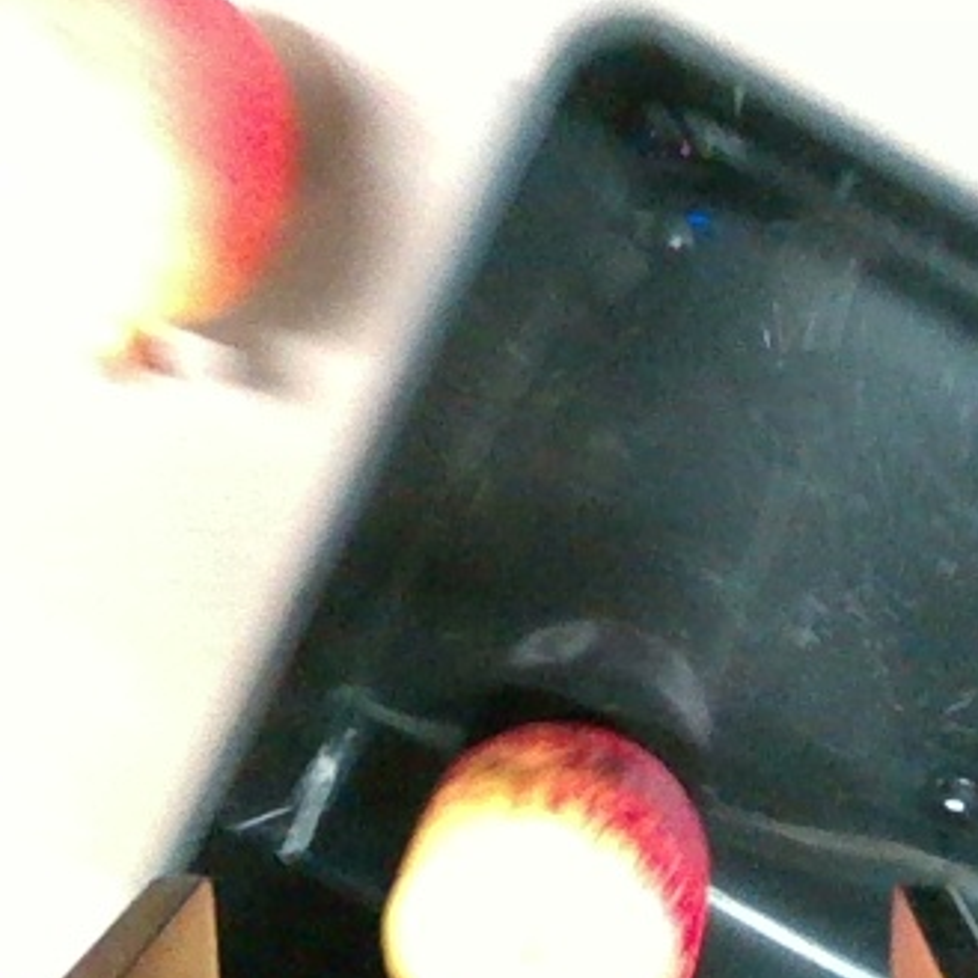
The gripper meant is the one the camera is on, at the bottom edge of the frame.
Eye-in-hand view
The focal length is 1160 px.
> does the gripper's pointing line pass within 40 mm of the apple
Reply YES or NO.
YES
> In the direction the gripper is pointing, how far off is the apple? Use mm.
about 79 mm
